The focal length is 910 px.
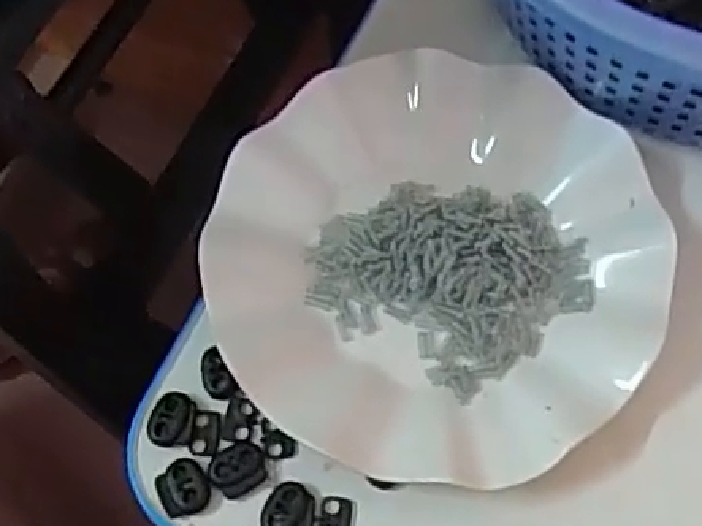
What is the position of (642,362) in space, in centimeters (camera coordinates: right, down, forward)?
(10.9, 3.7, 33.9)

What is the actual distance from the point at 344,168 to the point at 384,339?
0.265ft

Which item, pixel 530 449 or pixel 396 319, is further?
pixel 396 319

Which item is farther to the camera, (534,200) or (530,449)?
(534,200)

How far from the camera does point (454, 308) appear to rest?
1.206 ft

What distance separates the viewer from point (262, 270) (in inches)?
14.88

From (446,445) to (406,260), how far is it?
80mm

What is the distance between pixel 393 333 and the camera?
14.49 inches

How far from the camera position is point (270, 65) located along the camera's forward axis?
2.026 feet

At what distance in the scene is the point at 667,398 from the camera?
35.2 centimetres

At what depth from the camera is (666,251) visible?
35.6cm

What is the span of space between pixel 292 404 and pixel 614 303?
132 mm

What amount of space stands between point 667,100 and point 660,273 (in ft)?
0.22

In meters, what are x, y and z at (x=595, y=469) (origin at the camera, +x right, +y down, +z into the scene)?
(0.091, 0.078, 0.339)

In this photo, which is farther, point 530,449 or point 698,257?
point 698,257

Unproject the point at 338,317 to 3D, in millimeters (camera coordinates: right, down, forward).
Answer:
(-5, 22, 371)

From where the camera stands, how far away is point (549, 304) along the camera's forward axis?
1.201ft

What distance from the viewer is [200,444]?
35.7 cm

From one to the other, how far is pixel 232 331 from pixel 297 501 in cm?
7.0

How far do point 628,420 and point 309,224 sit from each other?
15.3cm

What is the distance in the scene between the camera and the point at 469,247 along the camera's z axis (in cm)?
36.7
